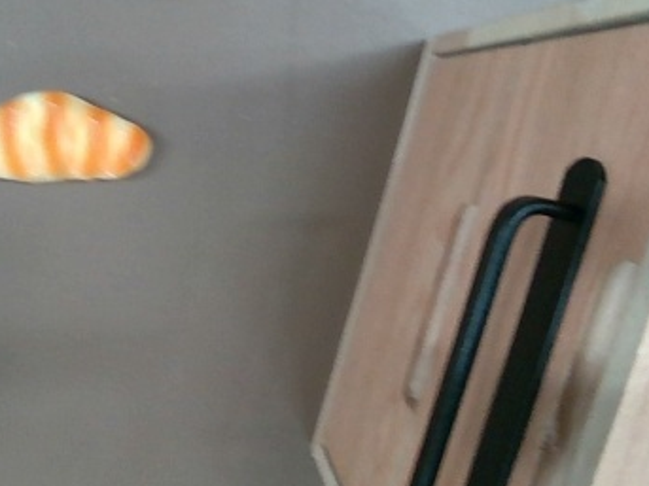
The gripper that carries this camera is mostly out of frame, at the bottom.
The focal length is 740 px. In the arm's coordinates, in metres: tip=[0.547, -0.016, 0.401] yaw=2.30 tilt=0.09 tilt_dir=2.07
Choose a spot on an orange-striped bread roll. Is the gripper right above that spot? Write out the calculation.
Orange-striped bread roll: at (42, 137)
Going straight down, the gripper lands at: (177, 209)
Gap right in the image ≈ -0.091 m
Gap up in the image ≈ 0.057 m
Image right, in the arm's axes = (cos(yaw), sin(yaw)) = (cos(2.30), sin(2.30)) = (-0.666, 0.746)
Image up, in the arm's axes = (-sin(yaw), cos(yaw)) = (-0.746, -0.666)
Move = gap right * image right + gap up * image up = -0.091 * (-0.666, 0.746) + 0.057 * (-0.746, -0.666) = (0.018, -0.106) m
Target = tip + move = (0.547, -0.016) + (0.018, -0.106) = (0.565, -0.122) m
Length of the move = sqrt(0.018^2 + (-0.106)^2) = 0.108 m
Lined up (within 0.02 m)? 0.108 >= 0.02, so no
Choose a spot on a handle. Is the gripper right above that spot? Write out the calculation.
Handle: at (572, 212)
Going straight down, the gripper lands at: (177, 209)
Gap right in the image ≈ 0.160 m
Gap up in the image ≈ 0.035 m
Image right, in the arm's axes = (cos(yaw), sin(yaw)) = (cos(2.30), sin(2.30)) = (-0.666, 0.746)
Image up, in the arm's axes = (-sin(yaw), cos(yaw)) = (-0.746, -0.666)
Move = gap right * image right + gap up * image up = 0.160 * (-0.666, 0.746) + 0.035 * (-0.746, -0.666) = (-0.133, 0.096) m
Target = tip + move = (0.547, -0.016) + (-0.133, 0.096) = (0.414, 0.080) m
Length of the move = sqrt((-0.133)^2 + 0.096^2) = 0.164 m
Lined up (within 0.02 m)? 0.164 >= 0.02, so no
